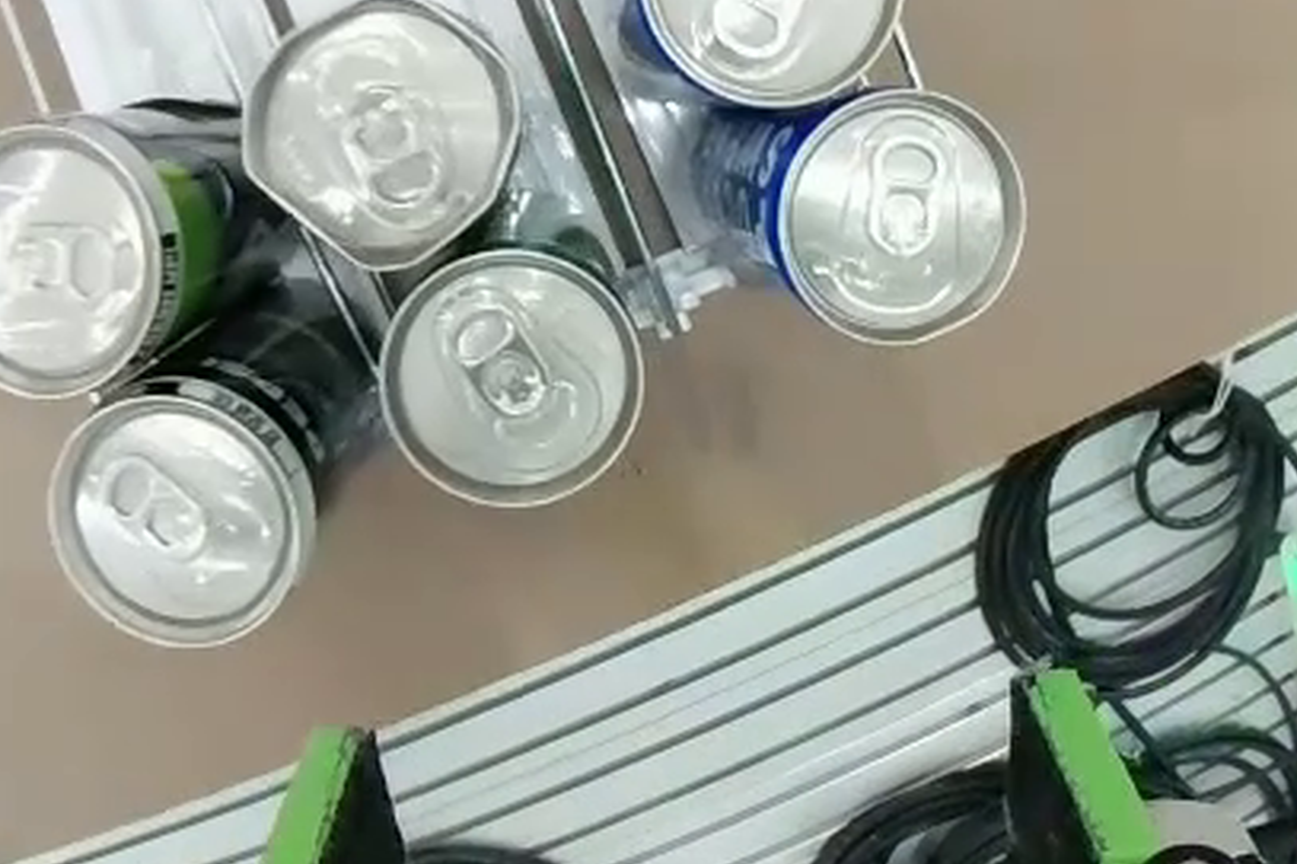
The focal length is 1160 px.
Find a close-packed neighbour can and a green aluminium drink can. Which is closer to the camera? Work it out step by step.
Close-packed neighbour can: at (877, 205), depth ≈ 22.2 cm
Green aluminium drink can: at (94, 237), depth ≈ 19.3 cm
Comparison: 19.3 < 22.2
Closer: green aluminium drink can
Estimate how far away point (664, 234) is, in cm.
35.3
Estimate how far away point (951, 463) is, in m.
0.39
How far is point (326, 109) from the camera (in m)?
0.20
